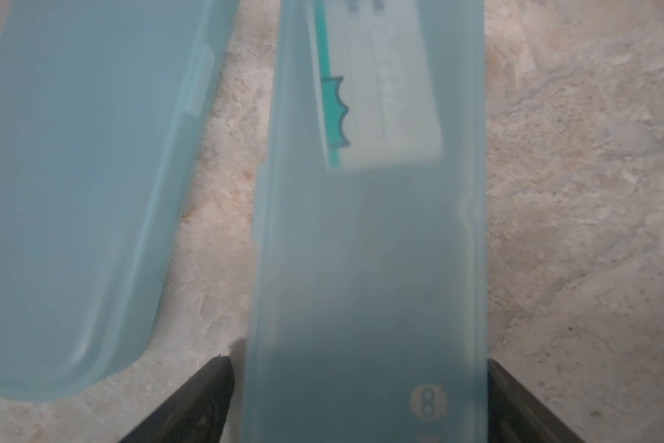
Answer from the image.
| the teal case at (339, 216) from fingertips, gripper axes | 0.6 cm to the left; 4.1 cm up; 2.8 cm forward |
